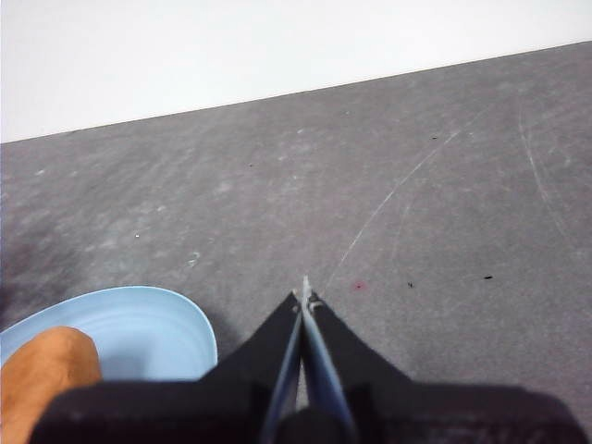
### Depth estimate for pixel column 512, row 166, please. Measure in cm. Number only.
40.4

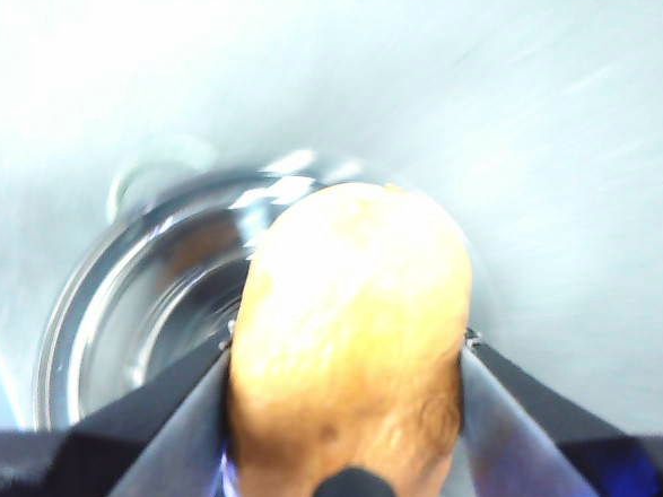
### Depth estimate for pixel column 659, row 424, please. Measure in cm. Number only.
38.3

